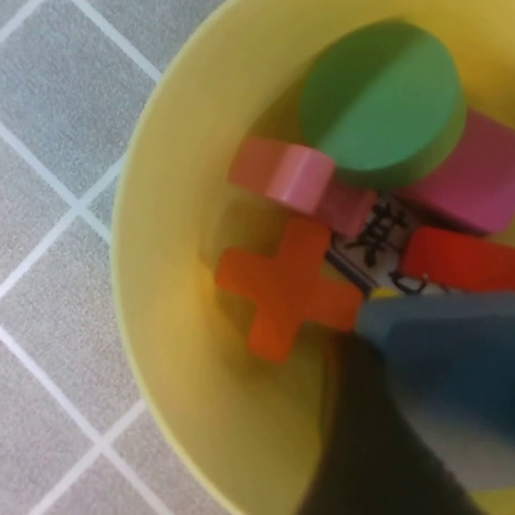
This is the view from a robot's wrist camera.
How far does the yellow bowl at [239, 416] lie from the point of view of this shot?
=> 14.2 cm
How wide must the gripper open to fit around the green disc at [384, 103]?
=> 3.2 cm
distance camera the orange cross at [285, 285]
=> 15.2 cm
